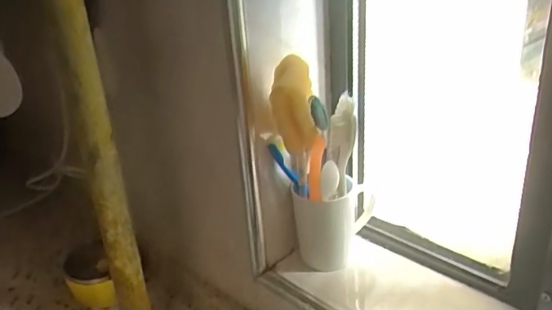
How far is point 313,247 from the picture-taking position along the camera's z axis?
0.525 metres

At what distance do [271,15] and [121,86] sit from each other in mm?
417

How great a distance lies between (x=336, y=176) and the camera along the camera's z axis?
1.452ft

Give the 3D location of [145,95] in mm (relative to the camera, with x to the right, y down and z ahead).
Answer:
(-217, -99, 835)

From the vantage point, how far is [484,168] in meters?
0.803

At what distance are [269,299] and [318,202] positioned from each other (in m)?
0.128

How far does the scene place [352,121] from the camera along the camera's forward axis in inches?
16.72

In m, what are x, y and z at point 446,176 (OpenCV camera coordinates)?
(0.275, 0.035, 0.808)

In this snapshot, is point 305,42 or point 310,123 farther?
point 305,42

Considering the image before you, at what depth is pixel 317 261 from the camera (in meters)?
0.533

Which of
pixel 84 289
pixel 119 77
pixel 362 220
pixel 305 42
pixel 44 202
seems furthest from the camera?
pixel 44 202

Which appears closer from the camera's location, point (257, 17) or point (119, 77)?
point (257, 17)

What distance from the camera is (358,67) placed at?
50.7 centimetres

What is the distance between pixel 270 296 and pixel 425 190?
40.1cm

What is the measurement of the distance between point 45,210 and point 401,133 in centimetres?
64.1

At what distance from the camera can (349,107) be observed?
0.423 meters

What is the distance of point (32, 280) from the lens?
2.305 ft

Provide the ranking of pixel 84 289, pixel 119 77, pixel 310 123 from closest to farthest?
pixel 310 123, pixel 84 289, pixel 119 77

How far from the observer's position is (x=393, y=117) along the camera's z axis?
2.393ft

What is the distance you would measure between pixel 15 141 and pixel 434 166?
28.45 inches

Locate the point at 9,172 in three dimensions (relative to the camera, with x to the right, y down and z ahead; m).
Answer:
(-0.490, 0.032, 0.919)

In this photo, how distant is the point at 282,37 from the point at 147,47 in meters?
0.323

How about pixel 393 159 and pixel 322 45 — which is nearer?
pixel 322 45
